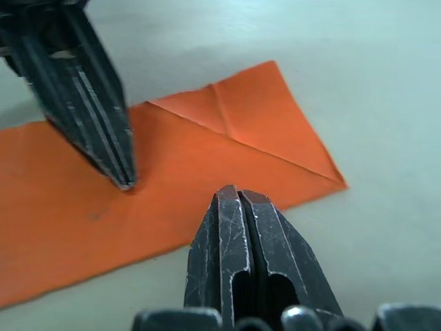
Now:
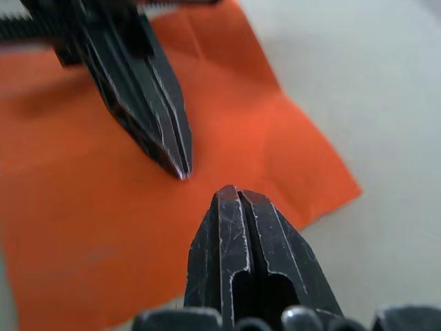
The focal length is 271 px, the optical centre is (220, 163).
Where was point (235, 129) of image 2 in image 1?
hidden
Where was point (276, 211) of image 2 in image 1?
on the gripper
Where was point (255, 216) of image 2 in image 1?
on the gripper
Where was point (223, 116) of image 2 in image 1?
hidden
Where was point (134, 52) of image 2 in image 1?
moved
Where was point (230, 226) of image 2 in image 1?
on the gripper
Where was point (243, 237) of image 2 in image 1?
on the gripper
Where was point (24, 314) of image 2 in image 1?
out of view
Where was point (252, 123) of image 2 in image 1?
hidden
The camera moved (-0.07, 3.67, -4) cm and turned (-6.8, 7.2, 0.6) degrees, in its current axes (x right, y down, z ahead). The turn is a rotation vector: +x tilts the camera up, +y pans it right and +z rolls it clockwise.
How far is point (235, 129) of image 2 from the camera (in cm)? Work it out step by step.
Match in image 1: hidden, so can't triangulate
Depth by eye ≈ 13.3 cm
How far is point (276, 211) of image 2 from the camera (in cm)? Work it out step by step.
Match in image 1: it moves with the camera, so can't triangulate
Depth by eye ≈ 7.4 cm
